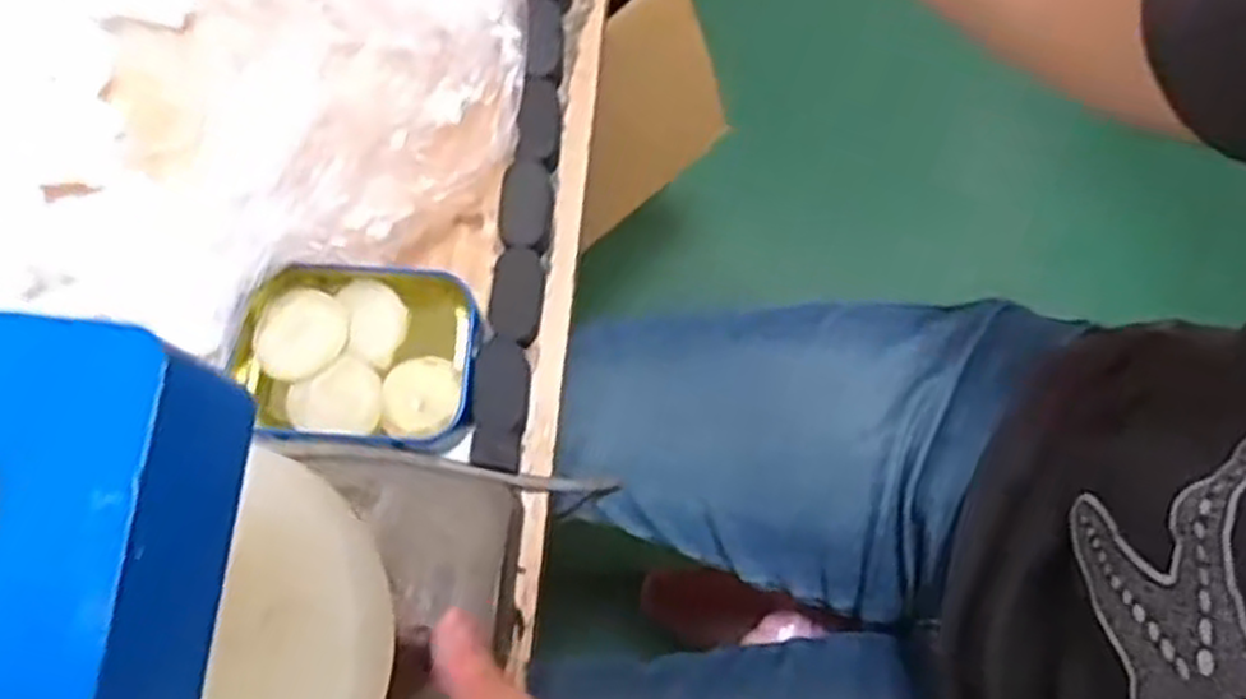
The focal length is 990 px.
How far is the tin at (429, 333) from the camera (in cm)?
39.2
